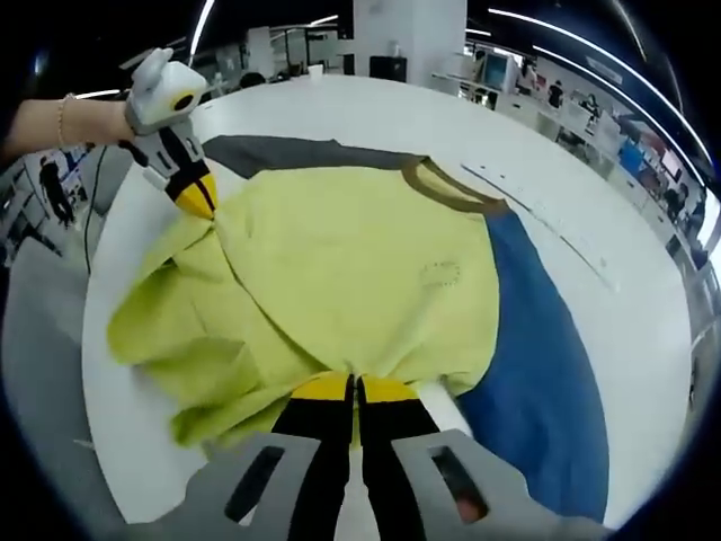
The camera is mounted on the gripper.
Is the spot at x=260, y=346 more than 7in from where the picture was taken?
no
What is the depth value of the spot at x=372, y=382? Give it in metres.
It's roughly 0.100m from the lens.
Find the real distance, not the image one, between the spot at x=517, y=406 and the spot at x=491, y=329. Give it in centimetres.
Just about 5.8cm.
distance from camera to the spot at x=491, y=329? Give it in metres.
About 0.141m from the camera.
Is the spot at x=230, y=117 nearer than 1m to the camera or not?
yes
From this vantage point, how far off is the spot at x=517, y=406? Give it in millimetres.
Depth: 109mm.
